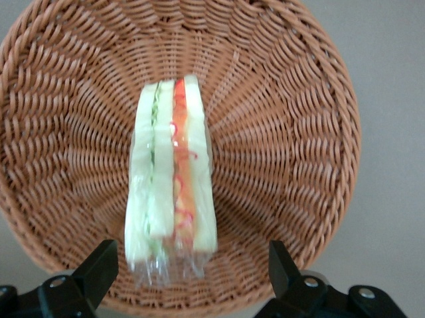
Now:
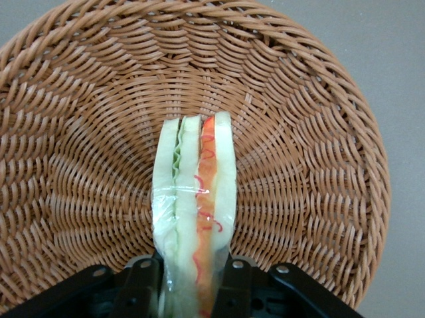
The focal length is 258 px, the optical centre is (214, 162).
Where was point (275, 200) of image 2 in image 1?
[263, 148]
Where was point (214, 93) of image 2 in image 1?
[206, 53]
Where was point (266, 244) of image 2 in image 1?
[256, 188]
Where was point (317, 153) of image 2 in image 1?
[299, 103]
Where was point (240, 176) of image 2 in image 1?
[230, 126]
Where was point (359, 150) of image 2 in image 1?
[332, 94]
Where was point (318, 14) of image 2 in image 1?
out of view
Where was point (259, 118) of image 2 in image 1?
[246, 73]
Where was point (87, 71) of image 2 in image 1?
[93, 35]
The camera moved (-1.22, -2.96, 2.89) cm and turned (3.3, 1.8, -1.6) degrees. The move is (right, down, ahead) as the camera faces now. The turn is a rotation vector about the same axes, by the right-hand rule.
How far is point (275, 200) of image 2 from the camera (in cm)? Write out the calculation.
Same point in image 1: (263, 148)
Lens distortion: small
Without the rotation = (263, 148) rotated by (-3.3, -1.8, 1.6) degrees = (255, 164)
Shift in y = 164 - 200 = -36 px
Pixels from centre = 164 - 162 = 2 px
Depth = (focal length · move down - pixels from centre · move ahead) / shift = (258 · (-2.96) - 2 · 2.89) / (-36) = (-763.68 - 5.78) / (-36) = -769.46 / (-36) = 21.4 cm
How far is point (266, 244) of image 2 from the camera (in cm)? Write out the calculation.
Same point in image 1: (256, 188)
Lens distortion: small
Without the rotation = (256, 188) rotated by (-3.3, -1.8, 1.6) degrees = (247, 204)
Shift in y = 204 - 244 = -40 px
Pixels from centre = 204 - 162 = 42 px
Depth = (focal length · move down - pixels from centre · move ahead) / shift = (258 · (-2.96) - 42 · 2.89) / (-40) = (-763.68 - 121.38) / (-40) = -885.06 / (-40) = 22.1 cm
